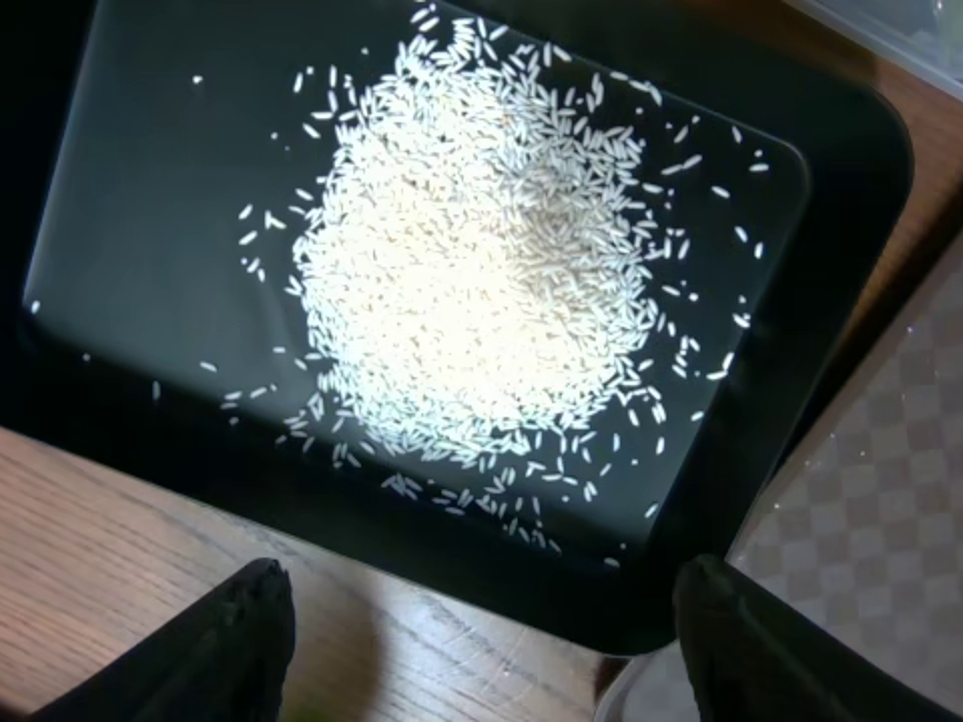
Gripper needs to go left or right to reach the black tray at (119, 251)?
left
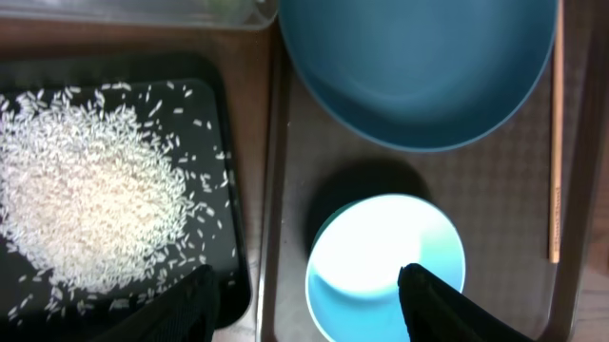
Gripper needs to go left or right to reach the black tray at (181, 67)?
left
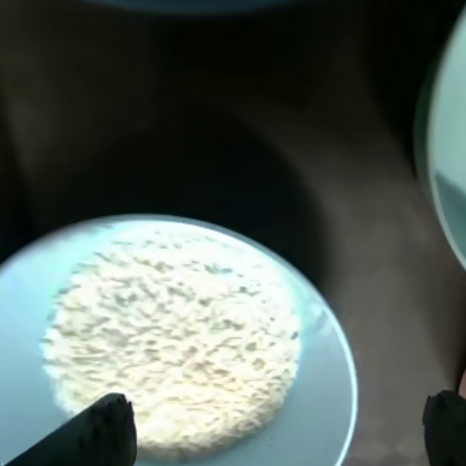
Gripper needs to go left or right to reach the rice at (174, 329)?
left
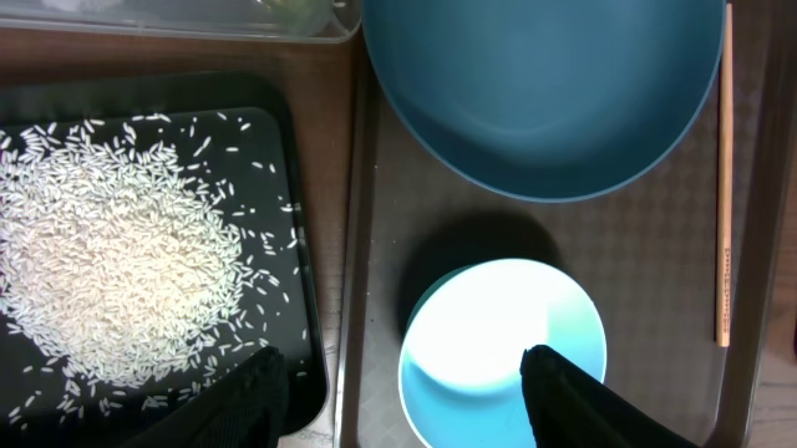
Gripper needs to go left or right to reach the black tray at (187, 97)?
left
